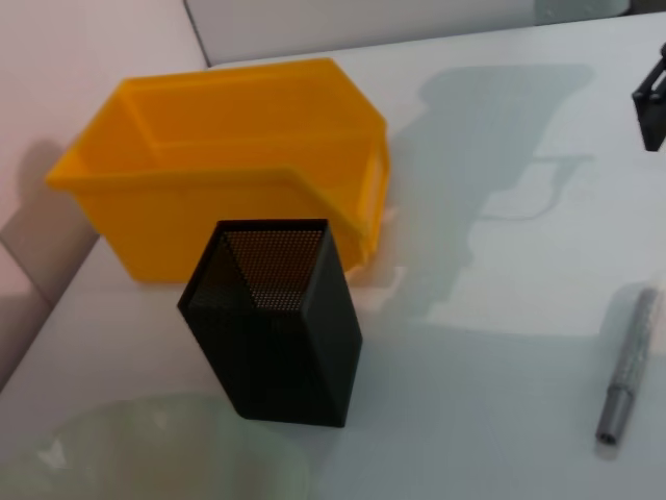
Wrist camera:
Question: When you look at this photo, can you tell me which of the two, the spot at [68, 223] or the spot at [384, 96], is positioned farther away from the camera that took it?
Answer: the spot at [384, 96]

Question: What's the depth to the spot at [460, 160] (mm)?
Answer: approx. 561 millimeters

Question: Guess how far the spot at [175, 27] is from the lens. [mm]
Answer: approx. 749 millimeters

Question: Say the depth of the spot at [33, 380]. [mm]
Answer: approx. 474 millimeters

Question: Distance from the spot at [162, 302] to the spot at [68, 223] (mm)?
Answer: approx. 139 millimeters

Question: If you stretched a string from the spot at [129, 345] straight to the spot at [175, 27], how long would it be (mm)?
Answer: approx. 429 millimeters

